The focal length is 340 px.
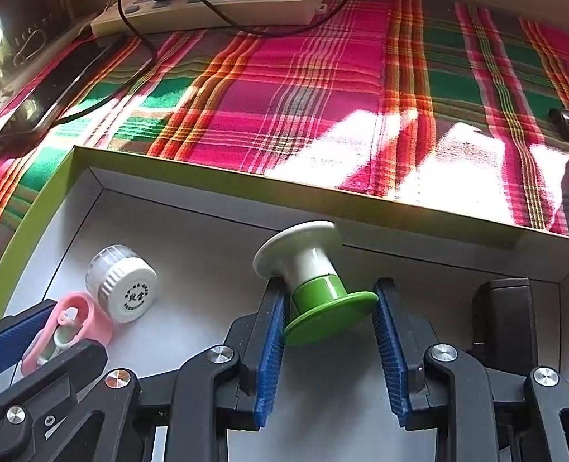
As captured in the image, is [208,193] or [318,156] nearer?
[208,193]

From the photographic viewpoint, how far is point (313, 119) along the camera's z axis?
0.608 ft

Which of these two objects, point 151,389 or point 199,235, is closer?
point 151,389

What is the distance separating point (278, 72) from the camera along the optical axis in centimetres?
21.8

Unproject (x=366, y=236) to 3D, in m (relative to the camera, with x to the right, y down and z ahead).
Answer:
(0.031, 0.002, 0.129)

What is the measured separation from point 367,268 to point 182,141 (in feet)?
0.415

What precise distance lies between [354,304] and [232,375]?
43 mm

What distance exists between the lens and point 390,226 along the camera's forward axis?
0.118 metres

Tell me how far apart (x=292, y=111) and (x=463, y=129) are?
9.9 cm

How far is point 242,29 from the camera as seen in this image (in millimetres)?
251

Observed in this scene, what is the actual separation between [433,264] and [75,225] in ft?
0.576

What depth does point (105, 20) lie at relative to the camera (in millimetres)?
288

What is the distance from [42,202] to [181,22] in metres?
0.230

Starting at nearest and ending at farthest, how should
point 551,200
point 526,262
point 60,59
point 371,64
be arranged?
point 526,262, point 551,200, point 371,64, point 60,59

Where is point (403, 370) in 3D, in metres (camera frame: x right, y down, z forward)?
(0.027, 0.034, 0.073)

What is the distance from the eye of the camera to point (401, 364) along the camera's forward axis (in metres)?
0.076

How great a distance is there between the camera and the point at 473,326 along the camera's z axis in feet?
0.358

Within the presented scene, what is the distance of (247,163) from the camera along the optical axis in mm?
173

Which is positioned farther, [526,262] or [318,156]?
[318,156]

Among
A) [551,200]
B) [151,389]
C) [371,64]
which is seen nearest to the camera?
[151,389]

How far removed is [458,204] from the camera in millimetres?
147

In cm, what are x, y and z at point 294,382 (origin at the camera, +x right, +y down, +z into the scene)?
(0.2, 5.5, 11.6)

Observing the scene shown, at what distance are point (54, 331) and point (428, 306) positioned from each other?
15.3 centimetres
